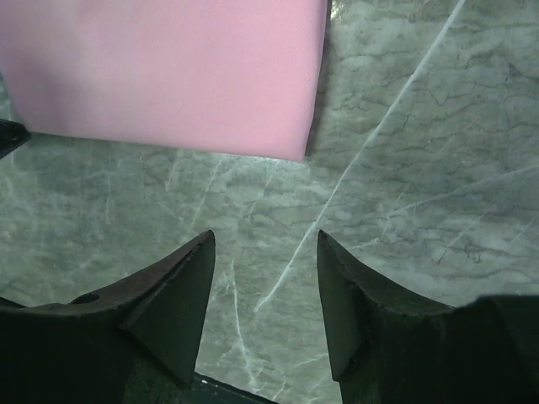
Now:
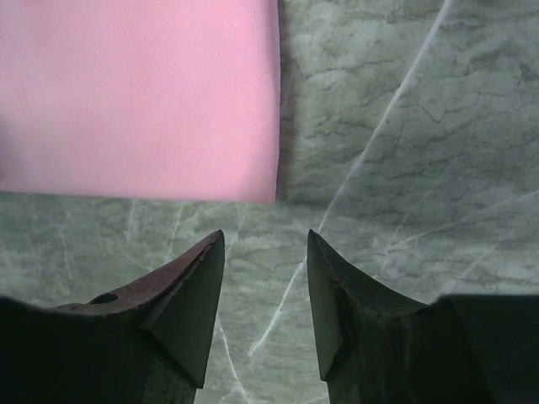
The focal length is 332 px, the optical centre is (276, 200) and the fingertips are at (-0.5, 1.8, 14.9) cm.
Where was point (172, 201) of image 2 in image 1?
[212, 156]
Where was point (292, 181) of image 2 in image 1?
[317, 146]
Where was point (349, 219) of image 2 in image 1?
[360, 184]
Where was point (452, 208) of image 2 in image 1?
[447, 180]
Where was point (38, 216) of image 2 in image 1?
[92, 162]
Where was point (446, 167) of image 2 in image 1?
[445, 144]
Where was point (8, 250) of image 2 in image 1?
[57, 192]
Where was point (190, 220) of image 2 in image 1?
[225, 176]
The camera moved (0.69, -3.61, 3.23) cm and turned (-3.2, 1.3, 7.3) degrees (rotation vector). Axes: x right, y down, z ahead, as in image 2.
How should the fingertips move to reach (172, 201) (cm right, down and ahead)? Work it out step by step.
Match in image 1: (212, 156)
Lens distortion: small
Corrected for the turn = (212, 156) rotated by (3.2, -1.3, -7.3) degrees = (197, 146)
Disparity in y = 146 - 201 = -55 px
Pixels from centre = 146 - 200 = -54 px
Depth = (focal length · move down - pixels from centre · move ahead) / disparity = (332 · (-3.61) - (-54) · 3.23) / (-55) = (-1198.52 - (-174.42)) / (-55) = -1024.1 / (-55) = 18.6 cm
Right of the camera = (x - centre x) · depth / focal length = (172 - 276) · 18.6 / 332 = -5.8 cm
Down from the camera = (y - centre y) · depth / focal length = (201 - 200) · 18.6 / 332 = 0.1 cm
From the fingertips = (right, down, depth) - fingertips = (-5.8, 0.1, 18.6) - (-0.5, 1.8, 14.9) = (-5.3, -1.7, 3.7) cm
Between the fingers? no
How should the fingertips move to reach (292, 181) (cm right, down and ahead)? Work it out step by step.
Match in image 1: (317, 146)
Lens distortion: small
Corrected for the turn = (317, 146) rotated by (3.2, -1.3, -7.3) degrees = (301, 123)
Disparity in y = 123 - 181 = -58 px
Pixels from centre = 123 - 200 = -77 px
Depth = (focal length · move down - pixels from centre · move ahead) / disparity = (332 · (-3.61) - (-77) · 3.23) / (-58) = (-1198.52 - (-248.71)) / (-58) = -949.81 / (-58) = 16.4 cm
Right of the camera = (x - centre x) · depth / focal length = (292 - 276) · 16.4 / 332 = 0.8 cm
Down from the camera = (y - centre y) · depth / focal length = (181 - 200) · 16.4 / 332 = -0.9 cm
From the fingertips = (right, down, depth) - fingertips = (0.8, -0.9, 16.4) - (-0.5, 1.8, 14.9) = (1.3, -2.7, 1.5) cm
Between the fingers? no
